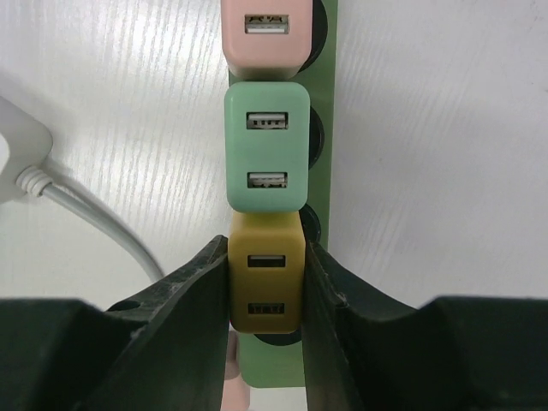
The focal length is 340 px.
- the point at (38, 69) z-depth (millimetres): 166
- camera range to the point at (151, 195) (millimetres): 189
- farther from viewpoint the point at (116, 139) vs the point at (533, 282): point at (533, 282)
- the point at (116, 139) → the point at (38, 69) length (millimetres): 49
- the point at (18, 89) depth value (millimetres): 169
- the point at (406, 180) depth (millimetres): 190
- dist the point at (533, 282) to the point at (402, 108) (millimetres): 149
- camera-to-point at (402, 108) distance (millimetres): 179
